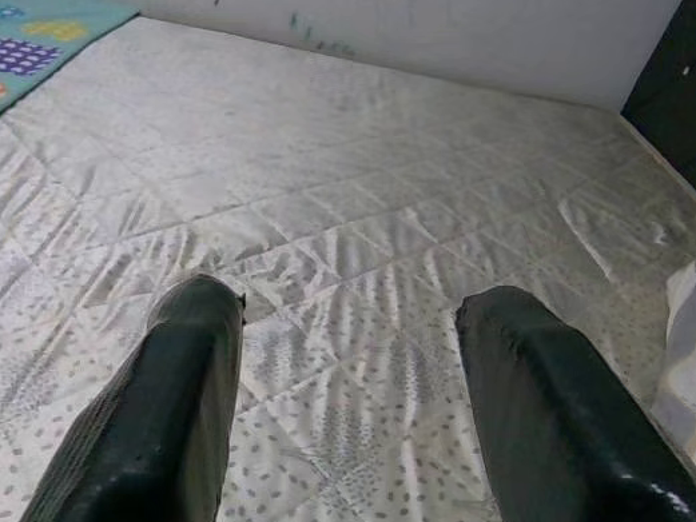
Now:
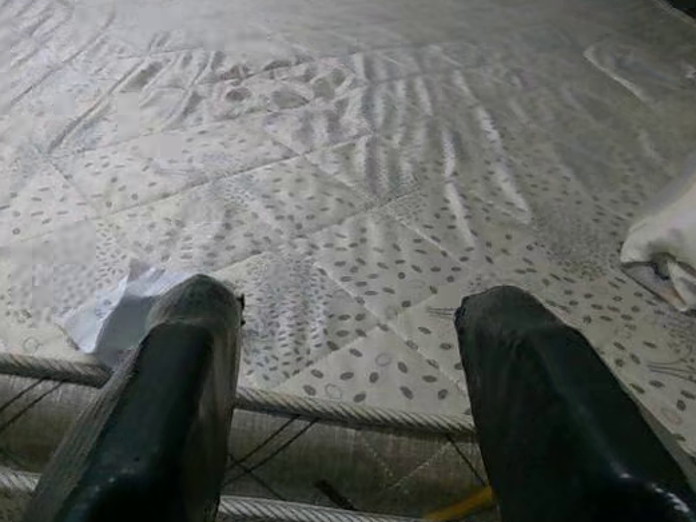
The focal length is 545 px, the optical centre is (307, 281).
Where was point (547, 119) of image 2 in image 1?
hidden
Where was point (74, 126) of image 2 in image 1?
[32, 364]
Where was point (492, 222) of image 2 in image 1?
[446, 498]
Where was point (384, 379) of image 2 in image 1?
out of view
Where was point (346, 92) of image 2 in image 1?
[316, 294]
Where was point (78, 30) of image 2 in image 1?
[50, 203]
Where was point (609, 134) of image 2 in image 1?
hidden
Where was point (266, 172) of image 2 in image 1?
hidden
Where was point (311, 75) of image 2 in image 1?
[282, 268]
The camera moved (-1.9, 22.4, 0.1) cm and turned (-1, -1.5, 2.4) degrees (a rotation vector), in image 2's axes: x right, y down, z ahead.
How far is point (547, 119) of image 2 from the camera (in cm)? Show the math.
Same point in image 1: hidden, so can't triangulate
Estimated depth ≈ 65.4 cm
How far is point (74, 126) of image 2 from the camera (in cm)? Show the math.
Same point in image 1: (32, 364)
Lens distortion: small
Corrected for the turn = (32, 364) rotated by (1, 1.5, -2.4) degrees = (54, 364)
Shift in y = 364 - 126 = 238 px
Pixels from centre = 364 - 281 = 83 px
Depth = (focal length × move down - pixels from centre × move ahead) / shift = (545 × 22.4 - 83 × 0.1) / 238 = (12208 - 8.3) / 238 = 12199.7 / 238 = 51.3 cm
